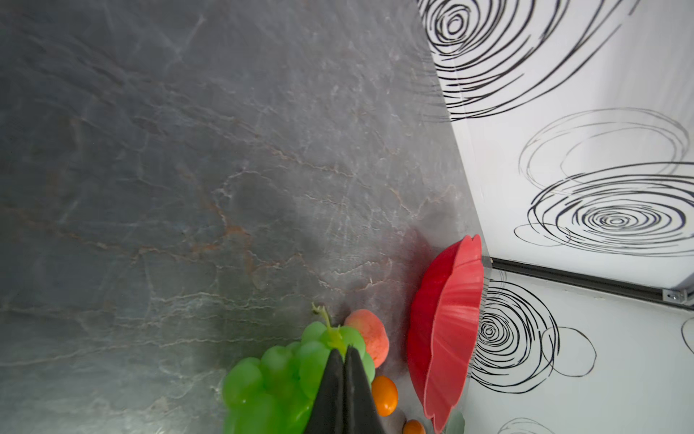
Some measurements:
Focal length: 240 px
does the camera sit more than 16 centimetres from the spot at x=141, y=293
Write 1 for yes and 0 for no.
=> 0
From where the camera sits, does the spot at x=299, y=210 lie nearer than the spot at x=79, y=293? Write 1 for yes and 0 for no.
=> 0
How far away from the viewer does the spot at x=138, y=289 sit?
=> about 10.5 centimetres
What's the distance between the spot at x=467, y=319 and the spot at x=166, y=26?
=> about 50.8 centimetres
Taking depth into account, what's the distance between the spot at x=138, y=289 and the spot at x=299, y=210?
=> about 9.2 centimetres
Depth estimate for the spot at x=166, y=26, please.
=> about 10.3 centimetres
